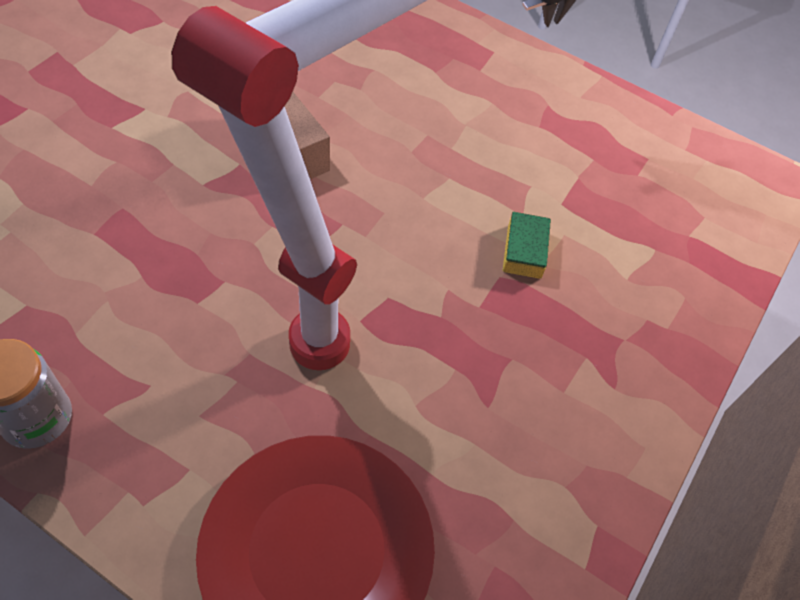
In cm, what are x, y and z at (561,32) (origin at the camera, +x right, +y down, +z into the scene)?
(52.3, -86.6, 253.9)

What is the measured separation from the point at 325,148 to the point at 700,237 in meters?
0.572

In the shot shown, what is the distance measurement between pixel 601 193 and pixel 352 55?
481 mm

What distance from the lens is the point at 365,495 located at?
914 millimetres

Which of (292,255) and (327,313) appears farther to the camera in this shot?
(327,313)

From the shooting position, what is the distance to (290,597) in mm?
848

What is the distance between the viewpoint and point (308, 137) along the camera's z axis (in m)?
1.122

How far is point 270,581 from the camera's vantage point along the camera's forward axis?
85.6 centimetres

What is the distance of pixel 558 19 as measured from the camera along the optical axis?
1076mm

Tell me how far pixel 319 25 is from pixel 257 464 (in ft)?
1.737

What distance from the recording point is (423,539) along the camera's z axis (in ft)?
2.891

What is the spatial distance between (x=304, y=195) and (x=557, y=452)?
0.478 m

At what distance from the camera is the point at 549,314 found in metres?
1.076

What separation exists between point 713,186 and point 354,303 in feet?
1.985

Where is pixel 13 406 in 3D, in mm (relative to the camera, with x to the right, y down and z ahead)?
(-411, 113, 834)

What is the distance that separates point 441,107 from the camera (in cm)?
127.9

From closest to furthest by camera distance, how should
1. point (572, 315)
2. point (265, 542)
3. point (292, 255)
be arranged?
1. point (292, 255)
2. point (265, 542)
3. point (572, 315)

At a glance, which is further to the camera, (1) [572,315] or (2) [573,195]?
(2) [573,195]

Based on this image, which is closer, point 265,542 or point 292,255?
point 292,255

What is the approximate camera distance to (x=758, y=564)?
39.83 inches

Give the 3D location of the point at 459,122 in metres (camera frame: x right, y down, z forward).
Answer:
(0.096, -0.286, 1.263)

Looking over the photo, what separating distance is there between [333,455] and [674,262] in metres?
0.575

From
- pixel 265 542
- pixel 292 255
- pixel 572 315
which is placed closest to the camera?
pixel 292 255
